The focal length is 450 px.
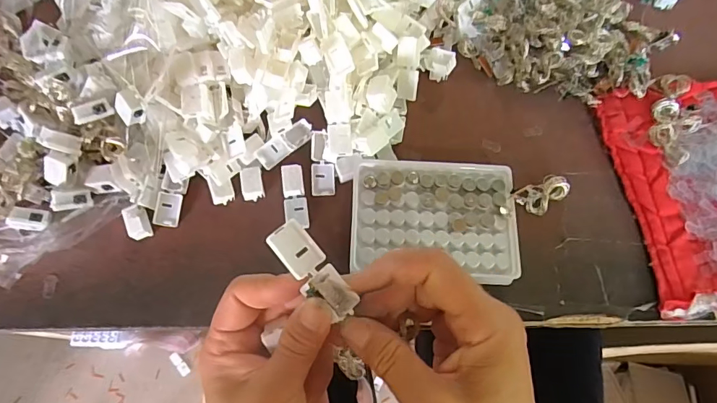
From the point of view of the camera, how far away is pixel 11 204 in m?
0.34

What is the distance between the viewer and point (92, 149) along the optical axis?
367mm

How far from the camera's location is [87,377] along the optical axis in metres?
0.98

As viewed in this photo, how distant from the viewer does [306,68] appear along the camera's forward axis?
0.39 metres

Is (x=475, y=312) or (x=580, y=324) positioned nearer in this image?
(x=475, y=312)

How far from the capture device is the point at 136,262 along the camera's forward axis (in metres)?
0.36

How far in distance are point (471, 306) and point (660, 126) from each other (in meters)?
0.32

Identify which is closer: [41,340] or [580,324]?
[580,324]

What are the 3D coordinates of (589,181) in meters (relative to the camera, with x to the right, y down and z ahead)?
(0.204, -0.018, 0.396)

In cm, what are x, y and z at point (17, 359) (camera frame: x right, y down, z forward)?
(-73.5, 34.1, 97.0)

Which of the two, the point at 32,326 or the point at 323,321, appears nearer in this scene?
the point at 323,321

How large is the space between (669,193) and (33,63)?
0.55m

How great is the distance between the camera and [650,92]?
0.42 m

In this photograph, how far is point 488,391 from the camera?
197 mm

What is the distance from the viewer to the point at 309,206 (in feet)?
1.25

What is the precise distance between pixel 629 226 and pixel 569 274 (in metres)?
0.07

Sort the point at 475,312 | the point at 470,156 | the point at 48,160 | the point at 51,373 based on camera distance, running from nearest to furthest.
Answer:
1. the point at 475,312
2. the point at 48,160
3. the point at 470,156
4. the point at 51,373

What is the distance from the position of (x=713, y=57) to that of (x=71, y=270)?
2.075 ft

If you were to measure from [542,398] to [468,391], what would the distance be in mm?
342

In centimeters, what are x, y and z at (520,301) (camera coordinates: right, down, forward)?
(13.0, 8.0, 36.1)

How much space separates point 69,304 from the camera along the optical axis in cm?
35.0

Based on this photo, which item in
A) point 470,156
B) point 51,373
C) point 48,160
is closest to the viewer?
point 48,160

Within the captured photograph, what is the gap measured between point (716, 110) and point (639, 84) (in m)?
0.08
